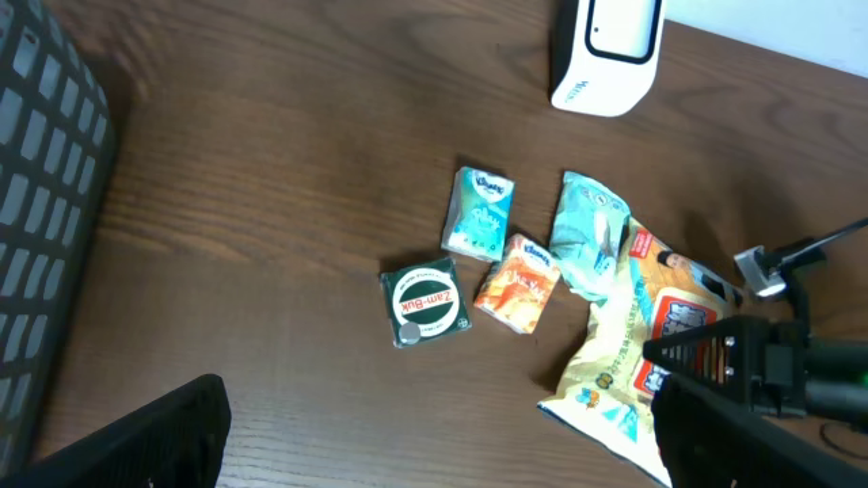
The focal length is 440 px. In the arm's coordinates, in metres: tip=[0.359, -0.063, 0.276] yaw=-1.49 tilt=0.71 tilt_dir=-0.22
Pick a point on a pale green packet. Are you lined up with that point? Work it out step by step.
Pale green packet: at (592, 216)
Going straight down, the gripper lands at: (352, 357)
Offset right in the image ~ 0.207 m
Offset up in the image ~ 0.127 m
Image right, in the arm's axes = (cos(yaw), sin(yaw)) = (cos(-1.49), sin(-1.49)) = (0.081, -0.997)
Image up, in the arm's axes = (-sin(yaw), cos(yaw)) = (0.997, 0.081)
Move = offset right * image right + offset up * image up = 0.207 * (0.081, -0.997) + 0.127 * (0.997, 0.081) = (0.143, -0.196) m
Goal = tip + move = (0.359, -0.063) + (0.143, -0.196) = (0.502, -0.259) m
Distance to move = sqrt(0.143**2 + (-0.196)**2) = 0.243 m
Lined up (within 0.02 m)? 0.243 >= 0.02, so no
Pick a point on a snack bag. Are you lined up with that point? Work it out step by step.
Snack bag: at (522, 278)
Going straight down, the gripper lands at: (352, 357)
Offset right in the image ~ 0.138 m
Offset up in the image ~ 0.067 m
Image right, in the arm's axes = (cos(yaw), sin(yaw)) = (cos(-1.49), sin(-1.49)) = (0.081, -0.997)
Image up, in the arm's axes = (-sin(yaw), cos(yaw)) = (0.997, 0.081)
Move = offset right * image right + offset up * image up = 0.138 * (0.081, -0.997) + 0.067 * (0.997, 0.081) = (0.078, -0.132) m
Goal = tip + move = (0.359, -0.063) + (0.078, -0.132) = (0.437, -0.195) m
Distance to move = sqrt(0.078**2 + (-0.132)**2) = 0.153 m
Lined up (within 0.02 m)? 0.153 >= 0.02, so no
